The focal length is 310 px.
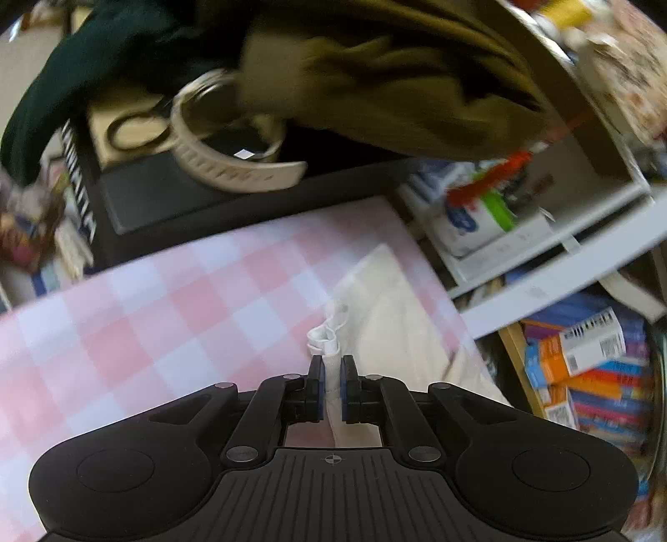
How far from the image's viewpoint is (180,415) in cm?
7.1

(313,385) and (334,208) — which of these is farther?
(334,208)

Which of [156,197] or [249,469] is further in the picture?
[156,197]

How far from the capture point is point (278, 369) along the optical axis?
13.4 cm

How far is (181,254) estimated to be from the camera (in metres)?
0.124

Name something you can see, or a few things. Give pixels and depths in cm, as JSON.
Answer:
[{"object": "pink checked table", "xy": [137, 333], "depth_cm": 9.7}]

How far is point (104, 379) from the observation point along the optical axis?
0.265ft

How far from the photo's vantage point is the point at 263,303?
0.144 metres

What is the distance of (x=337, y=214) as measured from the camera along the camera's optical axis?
8.69 inches

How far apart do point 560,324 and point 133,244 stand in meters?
0.476

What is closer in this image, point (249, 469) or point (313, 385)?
point (249, 469)

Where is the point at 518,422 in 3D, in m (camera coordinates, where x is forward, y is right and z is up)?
(0.062, 0.047, -0.036)

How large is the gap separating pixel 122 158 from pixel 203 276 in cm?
7.1

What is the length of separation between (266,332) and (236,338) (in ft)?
0.052

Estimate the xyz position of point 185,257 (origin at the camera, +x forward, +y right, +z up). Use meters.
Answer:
(0.125, -0.065, 0.011)

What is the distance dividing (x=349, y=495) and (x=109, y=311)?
0.332 feet

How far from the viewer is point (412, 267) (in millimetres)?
263

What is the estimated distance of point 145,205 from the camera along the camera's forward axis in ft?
0.372
